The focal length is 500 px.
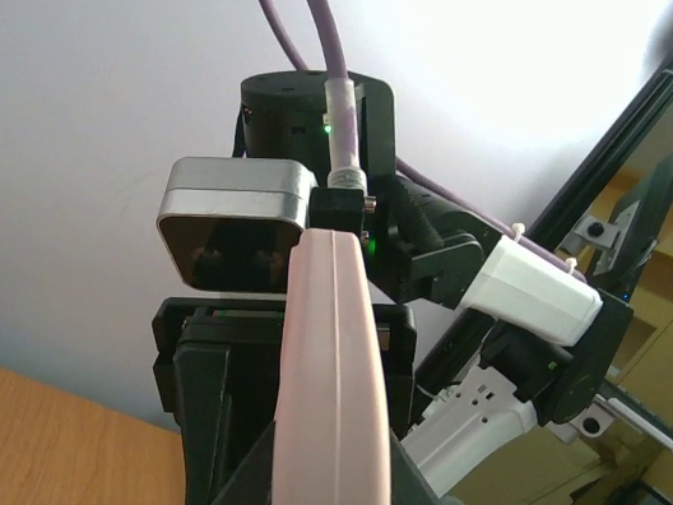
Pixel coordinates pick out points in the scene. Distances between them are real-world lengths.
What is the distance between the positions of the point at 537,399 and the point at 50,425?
1.647ft

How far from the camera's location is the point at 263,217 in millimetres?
145

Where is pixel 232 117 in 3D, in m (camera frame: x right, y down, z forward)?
(-0.126, -0.163, 0.605)

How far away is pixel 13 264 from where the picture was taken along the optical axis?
1.885ft

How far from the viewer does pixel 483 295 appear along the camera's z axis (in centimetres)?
35.8

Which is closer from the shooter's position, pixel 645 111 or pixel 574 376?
pixel 574 376

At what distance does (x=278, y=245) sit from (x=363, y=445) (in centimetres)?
10.0

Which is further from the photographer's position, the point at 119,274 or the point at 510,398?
the point at 119,274

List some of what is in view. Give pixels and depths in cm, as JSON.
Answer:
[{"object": "phone case", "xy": [330, 408], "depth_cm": 6.3}]

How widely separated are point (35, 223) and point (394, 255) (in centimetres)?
48.2

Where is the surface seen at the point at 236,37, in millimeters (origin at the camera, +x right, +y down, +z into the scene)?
(-116, -248, 579)

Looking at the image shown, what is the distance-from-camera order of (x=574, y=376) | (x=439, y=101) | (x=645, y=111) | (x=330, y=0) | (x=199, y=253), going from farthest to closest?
(x=645, y=111), (x=439, y=101), (x=330, y=0), (x=574, y=376), (x=199, y=253)

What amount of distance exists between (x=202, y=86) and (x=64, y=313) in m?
0.328

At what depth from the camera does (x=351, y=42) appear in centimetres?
62.1

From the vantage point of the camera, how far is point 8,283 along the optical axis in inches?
22.77

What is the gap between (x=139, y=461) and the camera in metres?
0.569

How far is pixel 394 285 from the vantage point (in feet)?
0.952

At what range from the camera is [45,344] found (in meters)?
0.614
